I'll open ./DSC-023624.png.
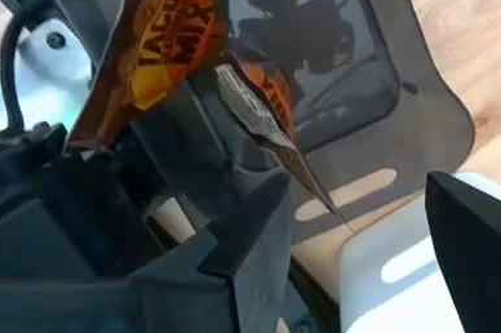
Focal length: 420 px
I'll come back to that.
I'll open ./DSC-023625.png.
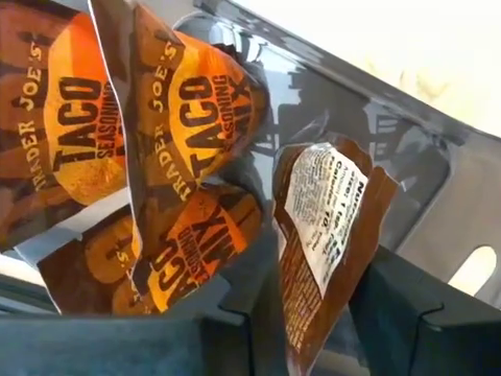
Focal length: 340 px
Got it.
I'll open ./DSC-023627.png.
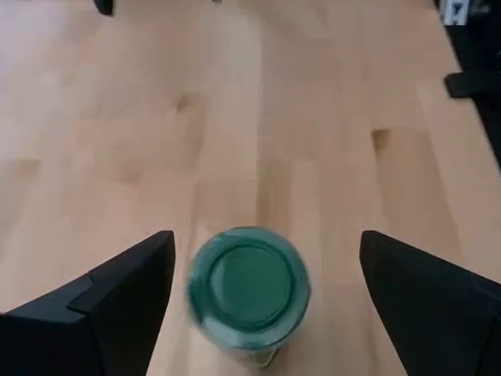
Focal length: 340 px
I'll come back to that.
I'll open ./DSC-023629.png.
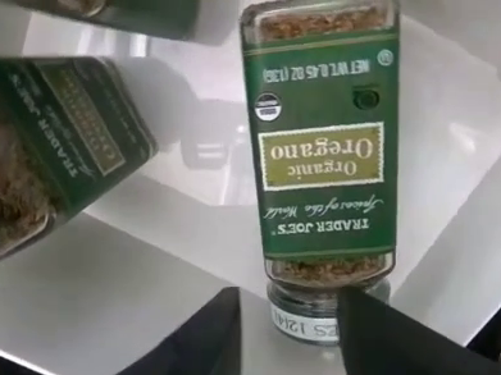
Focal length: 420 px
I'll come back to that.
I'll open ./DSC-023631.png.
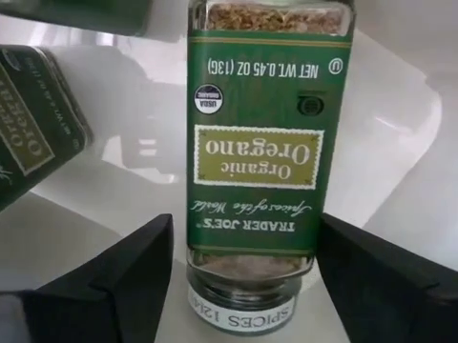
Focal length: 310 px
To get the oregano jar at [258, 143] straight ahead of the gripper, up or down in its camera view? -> up
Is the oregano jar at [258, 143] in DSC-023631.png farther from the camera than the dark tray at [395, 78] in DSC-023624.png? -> no
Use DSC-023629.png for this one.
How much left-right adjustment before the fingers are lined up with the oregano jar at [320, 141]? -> 0.011 metres to the right
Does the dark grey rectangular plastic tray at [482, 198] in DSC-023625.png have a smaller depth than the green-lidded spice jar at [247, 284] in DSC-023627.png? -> no
